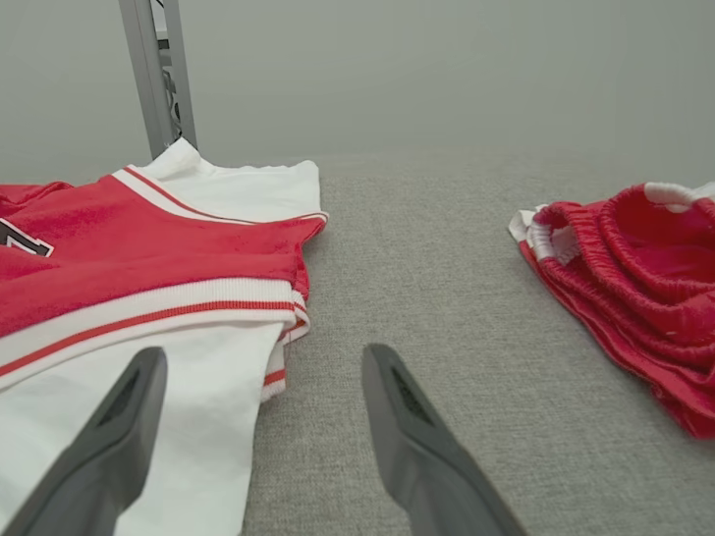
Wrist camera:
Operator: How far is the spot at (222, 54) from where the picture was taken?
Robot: around 0.620 m
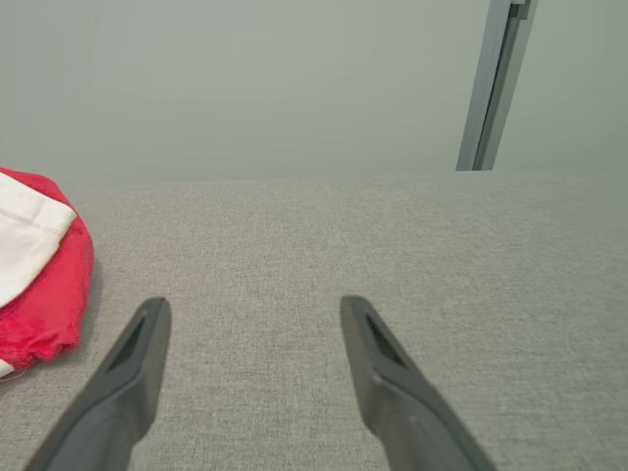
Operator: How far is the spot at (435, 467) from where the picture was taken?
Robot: around 0.062 m
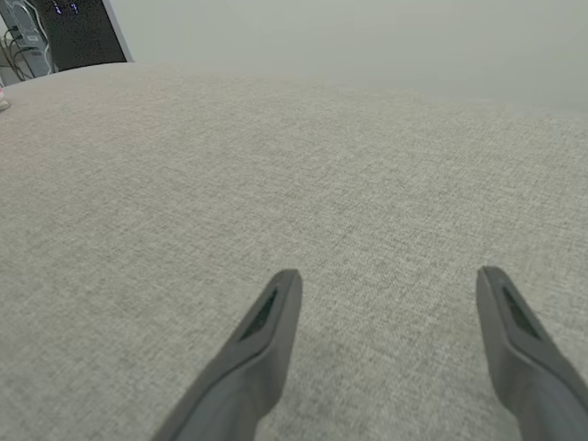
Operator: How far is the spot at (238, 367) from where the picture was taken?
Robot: around 0.080 m
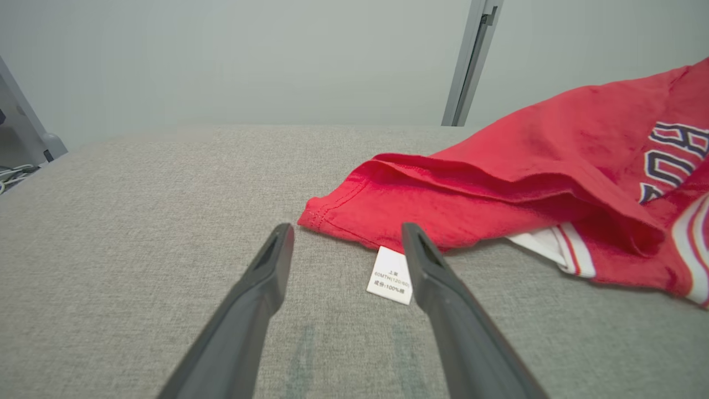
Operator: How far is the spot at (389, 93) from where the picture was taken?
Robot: around 0.622 m
